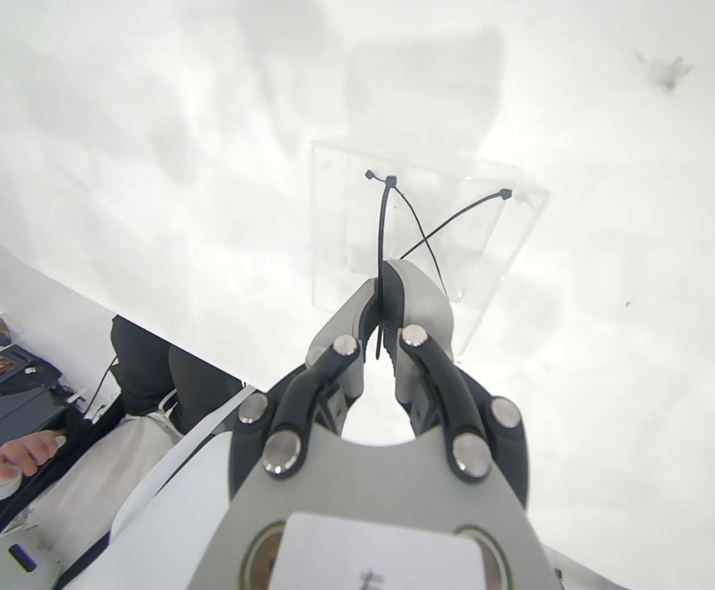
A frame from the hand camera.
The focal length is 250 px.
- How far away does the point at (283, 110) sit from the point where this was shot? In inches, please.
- Maybe 5.3 in.
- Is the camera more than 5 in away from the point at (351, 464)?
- No
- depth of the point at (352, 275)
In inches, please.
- Depth: 7.2 in.
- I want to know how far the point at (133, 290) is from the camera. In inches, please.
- The point at (133, 290) sits about 11.2 in away.
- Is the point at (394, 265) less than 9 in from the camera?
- Yes
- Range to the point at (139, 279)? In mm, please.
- 267 mm, roughly.
